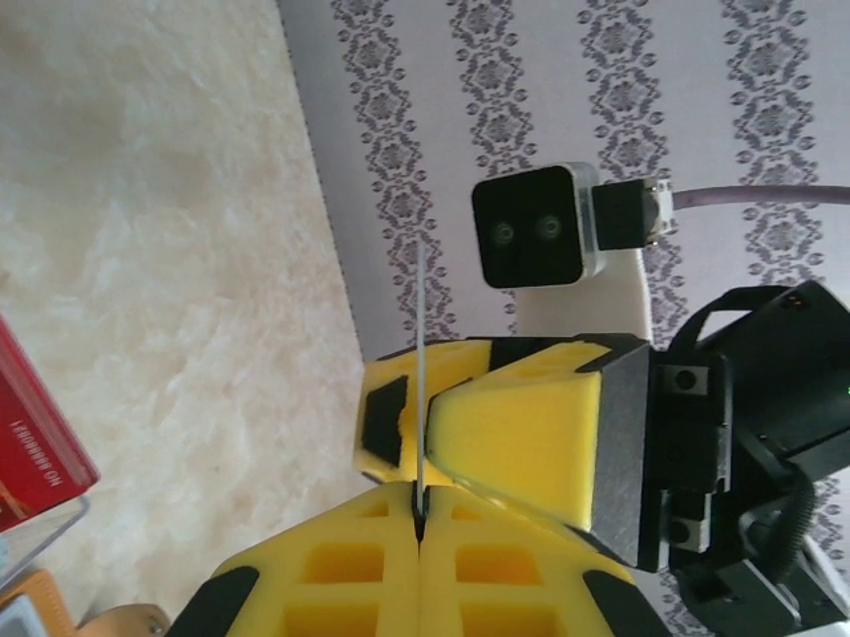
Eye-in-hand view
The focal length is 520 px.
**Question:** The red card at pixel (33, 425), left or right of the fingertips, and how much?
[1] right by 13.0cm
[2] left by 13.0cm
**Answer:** 2

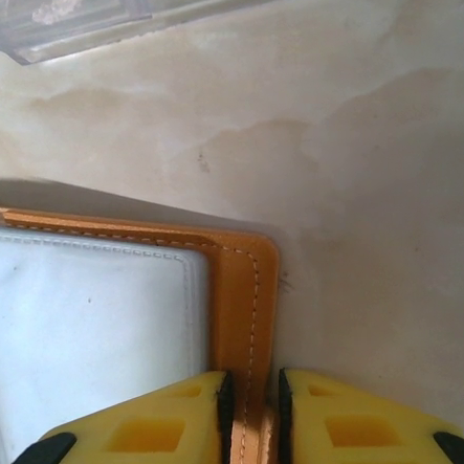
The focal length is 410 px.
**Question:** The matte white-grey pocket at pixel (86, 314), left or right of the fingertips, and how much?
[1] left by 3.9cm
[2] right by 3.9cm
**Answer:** 1

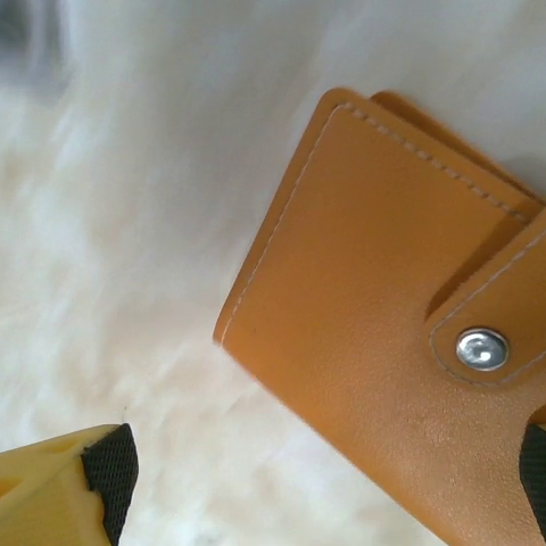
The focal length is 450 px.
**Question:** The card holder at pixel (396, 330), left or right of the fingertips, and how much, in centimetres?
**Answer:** right by 1.5cm

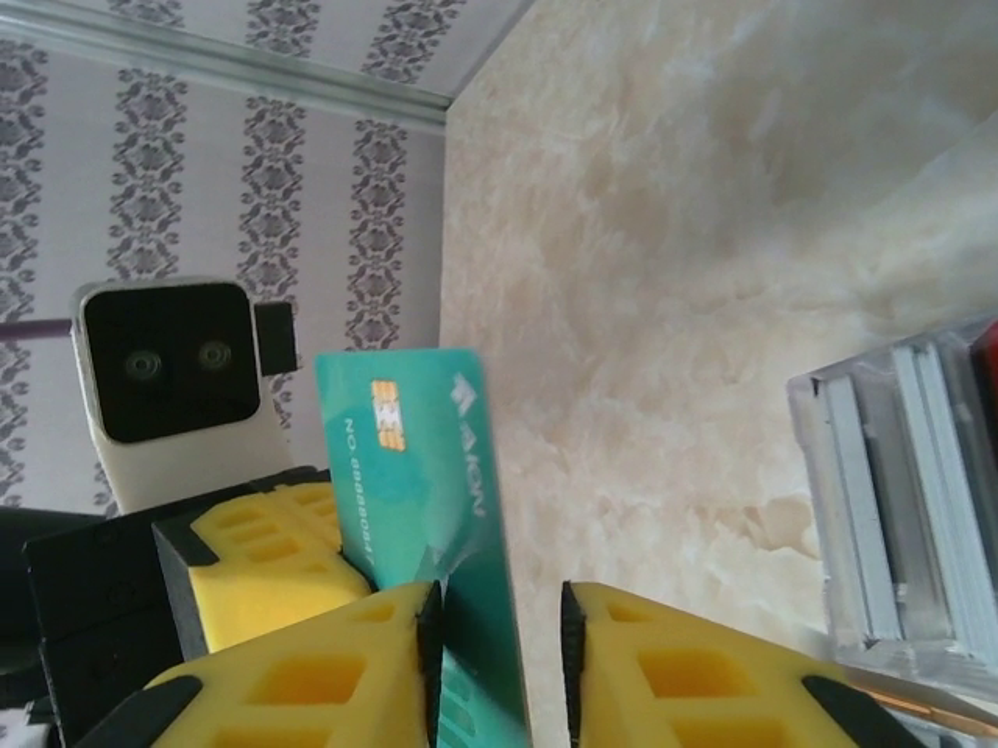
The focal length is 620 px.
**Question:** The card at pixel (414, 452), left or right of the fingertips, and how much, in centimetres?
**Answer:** left by 1.3cm

